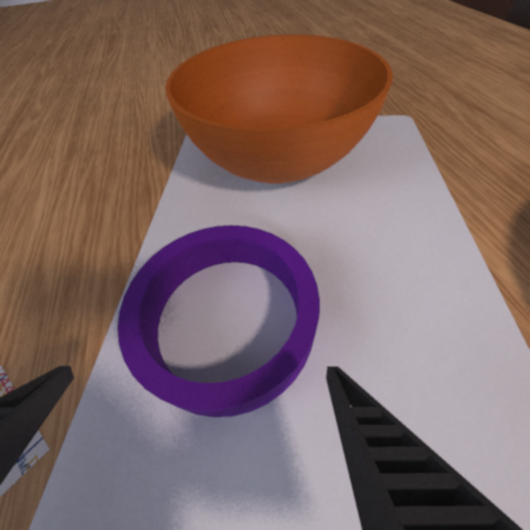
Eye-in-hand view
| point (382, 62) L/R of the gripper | right |
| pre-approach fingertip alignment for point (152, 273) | left 0.04 m, then up 0.01 m |
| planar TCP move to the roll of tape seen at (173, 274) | left 0.03 m, then up 0.00 m |
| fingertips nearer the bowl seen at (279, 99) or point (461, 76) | the bowl seen at (279, 99) |
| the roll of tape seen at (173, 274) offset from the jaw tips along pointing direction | 0.07 m |
